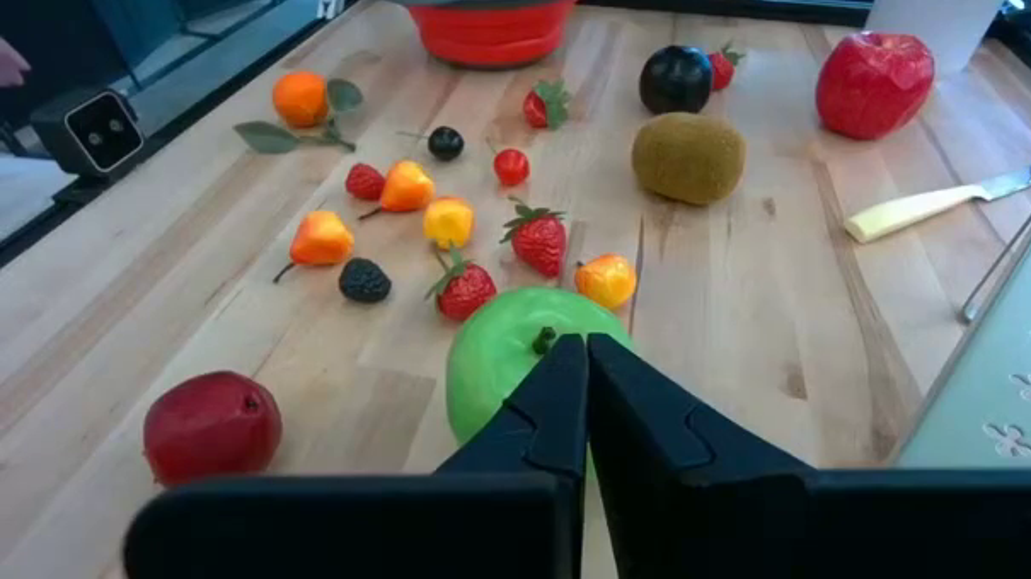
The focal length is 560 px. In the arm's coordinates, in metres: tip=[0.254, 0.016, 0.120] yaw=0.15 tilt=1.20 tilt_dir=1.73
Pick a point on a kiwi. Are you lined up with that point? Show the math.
Kiwi: at (685, 159)
Spot straight below the gripper: below the picture
Error right in the picture ≈ 0.077 m
Error up in the picture ≈ 0.236 m
Picture right, in the arm's axes = (cos(yaw), sin(yaw)) = (cos(0.15), sin(0.15)) = (0.989, 0.149)
Picture up, in the arm's axes = (-sin(yaw), cos(yaw)) = (-0.149, 0.989)
Move = error right * picture right + error up * picture up = 0.077 * (0.989, 0.149) + 0.236 * (-0.149, 0.989) = (0.041, 0.245) m
New position = tip + move = (0.254, 0.016) + (0.041, 0.245) = (0.295, 0.261) m
Length of the move = sqrt(0.041^2 + 0.245^2) = 0.248 m
Lined up (within 0.02 m)? 0.248 >= 0.02, so no
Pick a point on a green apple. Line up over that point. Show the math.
Green apple: at (495, 366)
Spot straight below the gripper: below the picture
Error right in the picture ≈ -0.028 m
Error up in the picture ≈ 0.053 m
Picture right, in the arm's axes = (cos(yaw), sin(yaw)) = (cos(0.15), sin(0.15)) = (0.989, 0.149)
Picture up, in the arm's axes = (-sin(yaw), cos(yaw)) = (-0.149, 0.989)
Move = error right * picture right + error up * picture up = -0.028 * (0.989, 0.149) + 0.053 * (-0.149, 0.989) = (-0.036, 0.048) m
New position = tip + move = (0.254, 0.016) + (-0.036, 0.048) = (0.218, 0.064) m
Length of the move = sqrt((-0.036)^2 + 0.048^2) = 0.060 m
Lined up to begin with (within 0.02 m)? 0.060 >= 0.02, so no
